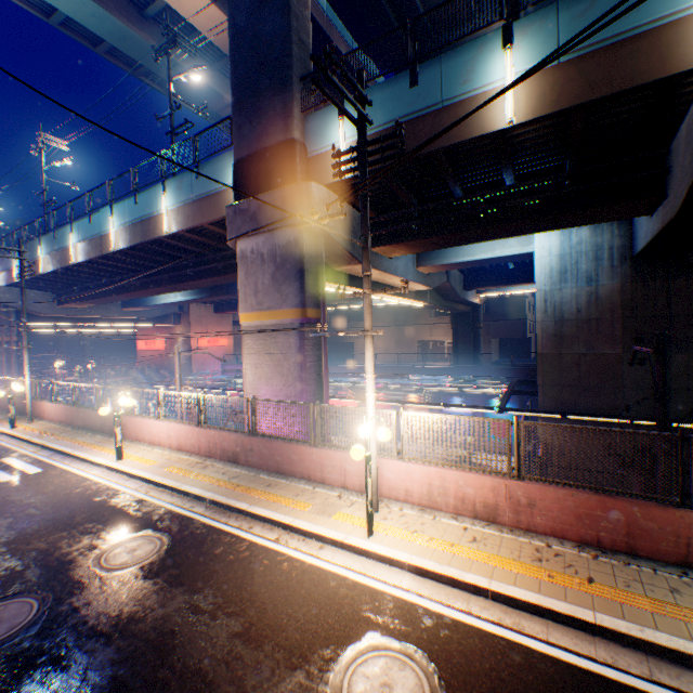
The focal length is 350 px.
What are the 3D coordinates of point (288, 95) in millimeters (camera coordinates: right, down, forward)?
(-1974, -8540, 11805)

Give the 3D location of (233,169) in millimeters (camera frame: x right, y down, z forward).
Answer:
(-4324, -6766, 13242)

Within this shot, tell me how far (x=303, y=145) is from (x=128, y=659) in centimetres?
1352

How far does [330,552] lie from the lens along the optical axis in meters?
6.84

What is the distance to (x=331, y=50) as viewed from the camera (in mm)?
6578

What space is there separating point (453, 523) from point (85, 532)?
327 inches

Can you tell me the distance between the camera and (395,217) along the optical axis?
14.0m

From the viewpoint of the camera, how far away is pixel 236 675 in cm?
441

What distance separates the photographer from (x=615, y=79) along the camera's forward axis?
779cm

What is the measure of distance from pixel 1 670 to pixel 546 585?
7.81 m

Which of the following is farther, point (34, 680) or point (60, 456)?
point (60, 456)

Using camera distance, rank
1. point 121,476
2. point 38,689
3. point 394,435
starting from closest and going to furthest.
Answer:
1. point 38,689
2. point 394,435
3. point 121,476

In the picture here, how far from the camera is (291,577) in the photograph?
244 inches

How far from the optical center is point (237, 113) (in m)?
13.0

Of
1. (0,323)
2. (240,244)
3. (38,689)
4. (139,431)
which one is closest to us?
(38,689)

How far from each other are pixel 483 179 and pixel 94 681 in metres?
15.0

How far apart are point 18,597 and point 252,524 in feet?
13.2

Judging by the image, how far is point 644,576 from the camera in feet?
18.4

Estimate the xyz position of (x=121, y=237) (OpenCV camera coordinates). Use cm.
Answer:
(-1229, -595, 1895)

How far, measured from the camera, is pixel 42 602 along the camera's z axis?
579cm

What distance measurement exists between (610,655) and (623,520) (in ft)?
7.91

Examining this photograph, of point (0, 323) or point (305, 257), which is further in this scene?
point (0, 323)

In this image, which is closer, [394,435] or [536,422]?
[536,422]
